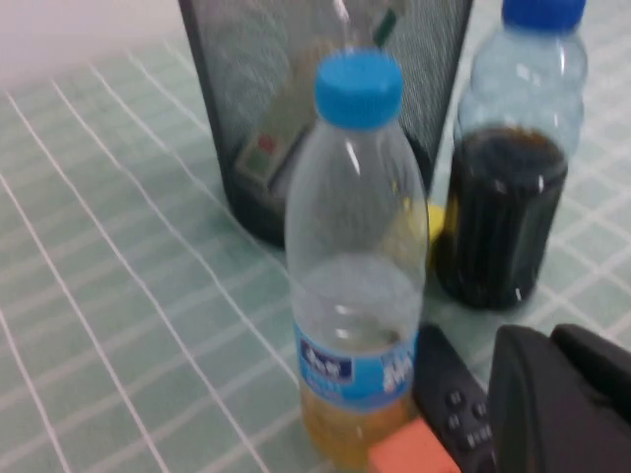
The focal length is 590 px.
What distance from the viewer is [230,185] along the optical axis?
0.481m

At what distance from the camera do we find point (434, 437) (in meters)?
0.310

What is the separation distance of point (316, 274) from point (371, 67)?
3.44 inches

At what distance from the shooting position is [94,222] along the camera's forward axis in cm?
50.9

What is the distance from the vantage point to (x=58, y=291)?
1.486 ft

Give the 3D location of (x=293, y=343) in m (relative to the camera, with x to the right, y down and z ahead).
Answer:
(-0.013, 0.068, 0.407)

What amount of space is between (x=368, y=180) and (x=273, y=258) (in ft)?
0.820

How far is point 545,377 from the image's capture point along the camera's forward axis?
88 mm

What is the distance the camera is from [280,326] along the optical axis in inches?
16.43

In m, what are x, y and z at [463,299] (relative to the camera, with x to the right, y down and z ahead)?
(0.107, 0.039, 0.420)

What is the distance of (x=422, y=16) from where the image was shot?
1.163 feet

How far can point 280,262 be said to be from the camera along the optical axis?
46.3 centimetres

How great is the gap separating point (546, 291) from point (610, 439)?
0.387 m

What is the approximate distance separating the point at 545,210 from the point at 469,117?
0.073 m

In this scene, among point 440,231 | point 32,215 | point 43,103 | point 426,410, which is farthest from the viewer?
point 43,103

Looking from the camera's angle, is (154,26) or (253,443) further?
(154,26)

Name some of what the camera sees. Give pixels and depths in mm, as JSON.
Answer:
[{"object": "light-blue-capped bottle", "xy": [358, 265], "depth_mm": 244}]

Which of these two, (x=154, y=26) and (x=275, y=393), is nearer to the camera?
(x=275, y=393)
